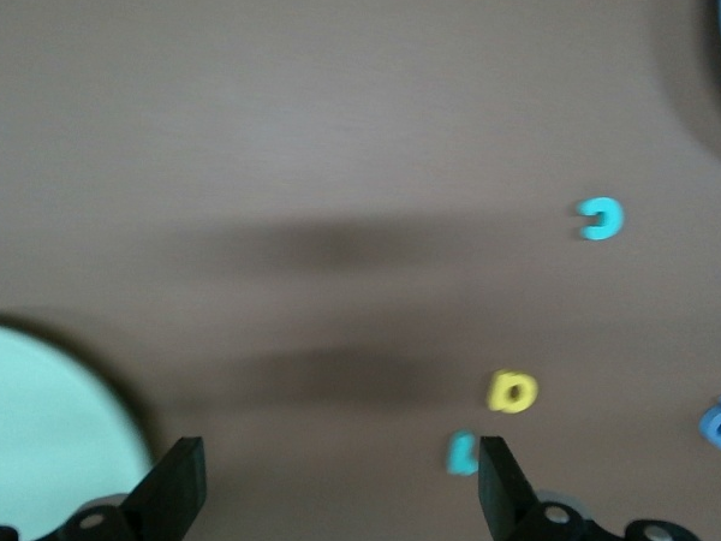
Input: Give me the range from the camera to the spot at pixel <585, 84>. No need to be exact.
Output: It's 26cm away.
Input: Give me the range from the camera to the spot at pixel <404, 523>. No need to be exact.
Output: It's 30cm away.
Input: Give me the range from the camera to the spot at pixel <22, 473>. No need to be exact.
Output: It's 27cm away.
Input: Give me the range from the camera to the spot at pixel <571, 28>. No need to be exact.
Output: It's 25cm away.
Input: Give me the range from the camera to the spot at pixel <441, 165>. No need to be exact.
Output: It's 26cm away.
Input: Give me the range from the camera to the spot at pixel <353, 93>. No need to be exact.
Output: It's 25cm away.
